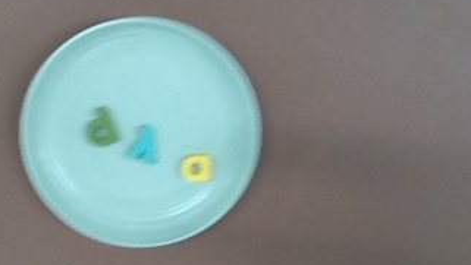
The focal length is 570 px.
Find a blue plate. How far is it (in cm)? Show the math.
Position in the image: (143, 116)
Endpoints: (21, 132), (260, 132)
Apparent span = 260 − 21 = 239 px
Real span ≈ 19.9 cm
Distance from the camera = focal length × real span ÷ apparent span = 570 × 19.9 ÷ 239 = 47.5 cm
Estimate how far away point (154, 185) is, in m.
0.51
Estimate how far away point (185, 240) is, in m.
0.53
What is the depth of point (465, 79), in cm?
48.3
